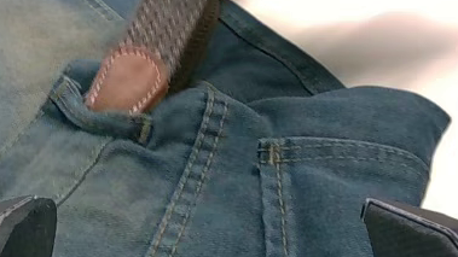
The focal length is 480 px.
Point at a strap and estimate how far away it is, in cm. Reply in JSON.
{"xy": [158, 52], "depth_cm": 24.2}
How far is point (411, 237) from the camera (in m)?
0.083
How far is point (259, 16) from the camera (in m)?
0.345
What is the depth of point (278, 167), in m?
0.230
